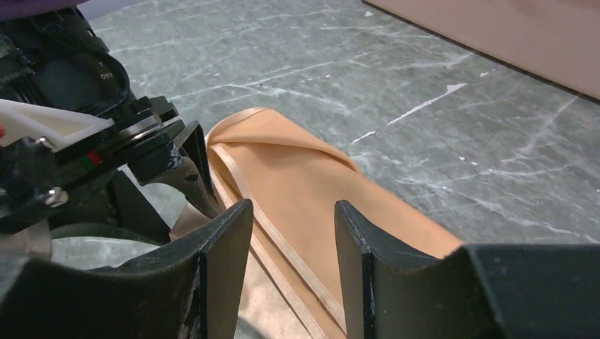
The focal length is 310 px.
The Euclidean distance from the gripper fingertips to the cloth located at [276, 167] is 13.3 centimetres.
